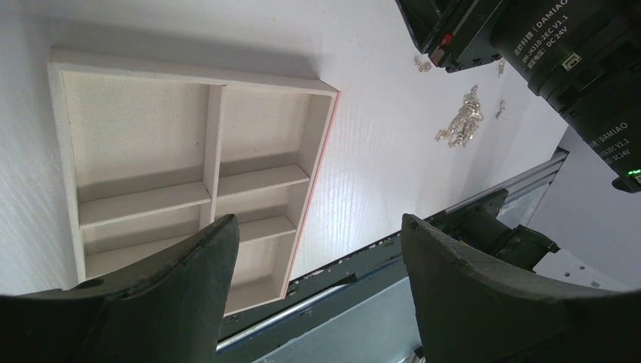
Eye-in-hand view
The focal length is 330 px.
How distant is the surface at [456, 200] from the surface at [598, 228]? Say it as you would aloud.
four hundred two millimetres

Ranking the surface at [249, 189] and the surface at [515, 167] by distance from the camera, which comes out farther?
the surface at [515, 167]

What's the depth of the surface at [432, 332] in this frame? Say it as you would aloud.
one hundred seven millimetres

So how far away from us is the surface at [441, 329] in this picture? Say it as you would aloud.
ninety-nine millimetres

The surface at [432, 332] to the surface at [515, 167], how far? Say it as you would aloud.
five hundred fifty-seven millimetres

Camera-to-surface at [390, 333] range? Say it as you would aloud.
six hundred sixty millimetres

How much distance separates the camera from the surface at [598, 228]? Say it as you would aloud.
six hundred sixty-six millimetres

